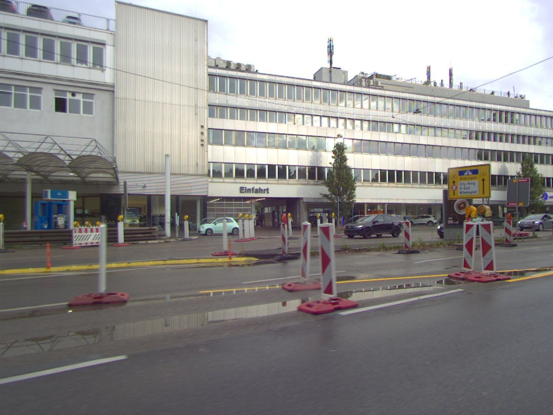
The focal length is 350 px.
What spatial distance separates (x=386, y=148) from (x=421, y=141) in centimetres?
482

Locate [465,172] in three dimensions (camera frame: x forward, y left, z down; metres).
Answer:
(16.76, -8.96, -1.58)

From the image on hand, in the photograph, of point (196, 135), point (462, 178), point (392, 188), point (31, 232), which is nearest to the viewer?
point (462, 178)

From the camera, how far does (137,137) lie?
1198 inches

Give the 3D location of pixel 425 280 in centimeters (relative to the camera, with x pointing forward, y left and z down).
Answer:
(753, -316, 148)

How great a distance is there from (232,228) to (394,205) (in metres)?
29.6

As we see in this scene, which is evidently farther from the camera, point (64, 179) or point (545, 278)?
point (64, 179)

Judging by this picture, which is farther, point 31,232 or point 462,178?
point 31,232

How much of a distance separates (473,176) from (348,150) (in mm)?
27820

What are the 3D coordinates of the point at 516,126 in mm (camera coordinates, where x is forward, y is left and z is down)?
(58270, -39511, -12751)

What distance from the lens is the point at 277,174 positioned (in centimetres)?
4997

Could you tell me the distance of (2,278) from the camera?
843 cm

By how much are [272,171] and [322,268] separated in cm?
4305

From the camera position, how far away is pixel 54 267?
968cm

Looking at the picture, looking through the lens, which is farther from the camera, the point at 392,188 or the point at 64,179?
the point at 392,188

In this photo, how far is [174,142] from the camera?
104 ft

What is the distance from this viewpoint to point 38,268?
31.2 feet

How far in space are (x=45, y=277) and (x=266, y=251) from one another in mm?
6458

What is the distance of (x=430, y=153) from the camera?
48.1 m

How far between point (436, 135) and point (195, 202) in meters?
33.2

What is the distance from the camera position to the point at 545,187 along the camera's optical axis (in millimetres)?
54805

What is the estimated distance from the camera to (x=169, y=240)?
20.7m

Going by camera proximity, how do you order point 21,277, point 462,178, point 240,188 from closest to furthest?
point 21,277 < point 462,178 < point 240,188
